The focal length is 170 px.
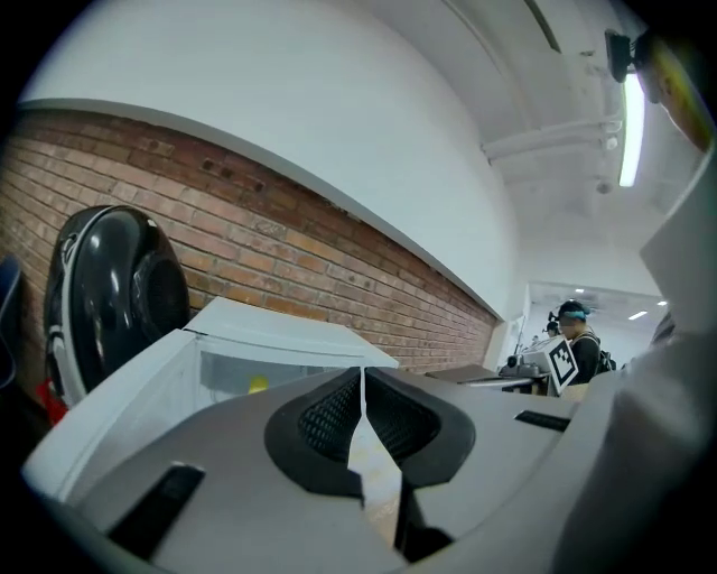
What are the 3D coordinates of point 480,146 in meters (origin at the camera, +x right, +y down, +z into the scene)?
(1.094, -1.280, 1.093)

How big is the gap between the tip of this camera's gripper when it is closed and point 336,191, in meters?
0.52

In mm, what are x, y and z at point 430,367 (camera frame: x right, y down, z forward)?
(525, 613, 1146)

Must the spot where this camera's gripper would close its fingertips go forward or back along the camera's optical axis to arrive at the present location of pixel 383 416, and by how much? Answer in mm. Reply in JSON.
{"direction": "back", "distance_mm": 27}

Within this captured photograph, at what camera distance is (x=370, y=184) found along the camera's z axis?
20.72 inches

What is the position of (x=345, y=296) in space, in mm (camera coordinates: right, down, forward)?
(-61, 44, 679)

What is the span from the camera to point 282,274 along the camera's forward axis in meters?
0.54

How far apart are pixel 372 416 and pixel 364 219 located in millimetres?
622

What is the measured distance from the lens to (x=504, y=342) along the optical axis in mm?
2010

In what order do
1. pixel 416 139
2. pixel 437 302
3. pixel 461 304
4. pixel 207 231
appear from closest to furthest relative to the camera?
pixel 207 231 < pixel 416 139 < pixel 437 302 < pixel 461 304

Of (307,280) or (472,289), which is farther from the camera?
(472,289)

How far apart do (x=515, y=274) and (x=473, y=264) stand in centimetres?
207.0

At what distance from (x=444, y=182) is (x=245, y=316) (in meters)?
1.04

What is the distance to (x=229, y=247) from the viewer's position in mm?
435

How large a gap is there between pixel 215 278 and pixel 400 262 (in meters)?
0.76

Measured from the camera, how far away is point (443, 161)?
75.9 centimetres

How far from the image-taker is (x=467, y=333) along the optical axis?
1477 mm

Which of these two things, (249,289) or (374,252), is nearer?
(249,289)

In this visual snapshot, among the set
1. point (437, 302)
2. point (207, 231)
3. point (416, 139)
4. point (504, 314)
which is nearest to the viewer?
point (207, 231)

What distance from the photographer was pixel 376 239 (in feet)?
2.41

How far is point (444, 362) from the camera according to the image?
126.8cm

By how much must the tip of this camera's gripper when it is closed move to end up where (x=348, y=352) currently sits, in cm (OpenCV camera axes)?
(-3.3, 9.2, 24.2)

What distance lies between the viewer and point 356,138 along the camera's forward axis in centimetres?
47.5

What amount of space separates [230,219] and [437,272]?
108.4 centimetres

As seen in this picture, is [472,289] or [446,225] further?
[472,289]

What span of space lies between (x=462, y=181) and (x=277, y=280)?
3.903ft

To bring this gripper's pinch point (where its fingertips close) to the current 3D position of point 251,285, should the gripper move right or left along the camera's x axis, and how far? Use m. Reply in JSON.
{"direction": "left", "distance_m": 0.354}
